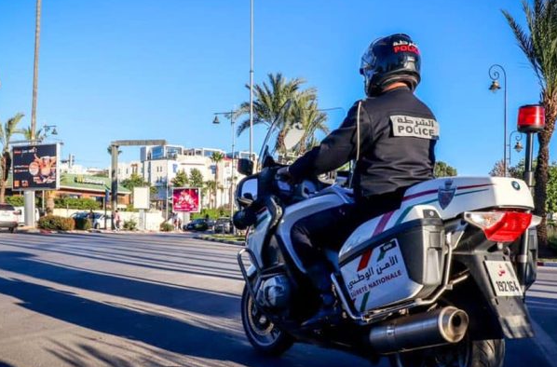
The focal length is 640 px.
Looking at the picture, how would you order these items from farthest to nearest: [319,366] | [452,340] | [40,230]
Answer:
[40,230] → [319,366] → [452,340]

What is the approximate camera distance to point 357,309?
155 inches

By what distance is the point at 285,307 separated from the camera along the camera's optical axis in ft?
14.9

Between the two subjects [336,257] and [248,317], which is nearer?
[336,257]

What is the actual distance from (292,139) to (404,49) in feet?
4.67

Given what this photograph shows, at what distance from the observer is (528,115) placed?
13.8 ft

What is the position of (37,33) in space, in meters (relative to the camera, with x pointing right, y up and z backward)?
(-16.62, 10.38, -43.45)

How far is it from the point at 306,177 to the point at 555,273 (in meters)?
12.0

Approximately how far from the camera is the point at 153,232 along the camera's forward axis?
4870 centimetres

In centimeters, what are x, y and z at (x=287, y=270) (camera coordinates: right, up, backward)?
(6, -62, -463)

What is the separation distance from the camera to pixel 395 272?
11.9 ft

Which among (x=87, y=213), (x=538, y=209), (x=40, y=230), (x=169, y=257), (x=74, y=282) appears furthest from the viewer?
(x=87, y=213)

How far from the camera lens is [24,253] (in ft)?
54.1

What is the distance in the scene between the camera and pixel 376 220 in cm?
389

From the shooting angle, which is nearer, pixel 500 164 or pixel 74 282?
pixel 74 282

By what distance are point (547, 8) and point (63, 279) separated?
60.7ft

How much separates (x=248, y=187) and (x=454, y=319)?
2.32 meters

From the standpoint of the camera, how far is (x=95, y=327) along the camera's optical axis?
6298 mm

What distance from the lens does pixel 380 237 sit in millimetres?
3755

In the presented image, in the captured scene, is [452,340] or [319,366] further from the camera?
[319,366]

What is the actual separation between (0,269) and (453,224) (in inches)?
420

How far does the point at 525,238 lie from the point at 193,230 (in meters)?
55.4

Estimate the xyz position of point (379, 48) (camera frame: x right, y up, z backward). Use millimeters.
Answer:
(694, 926, -4408)
